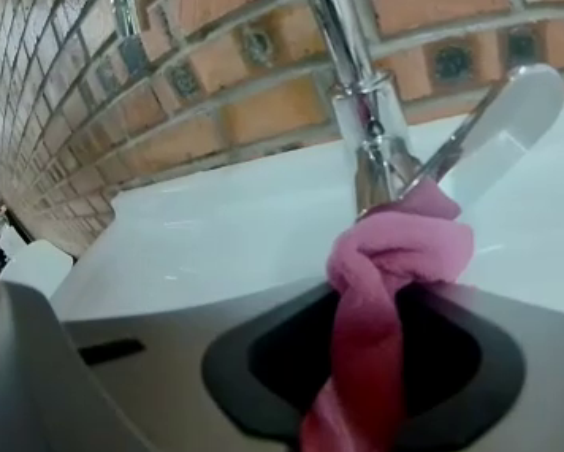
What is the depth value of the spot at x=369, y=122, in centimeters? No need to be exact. 12 centimeters
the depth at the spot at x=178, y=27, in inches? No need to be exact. 8 inches
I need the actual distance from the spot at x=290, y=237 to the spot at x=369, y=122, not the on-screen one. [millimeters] 131 millimeters
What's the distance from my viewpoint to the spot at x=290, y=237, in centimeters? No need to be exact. 22 centimeters
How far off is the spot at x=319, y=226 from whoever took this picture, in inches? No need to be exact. 8 inches
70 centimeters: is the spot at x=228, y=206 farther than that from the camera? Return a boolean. false
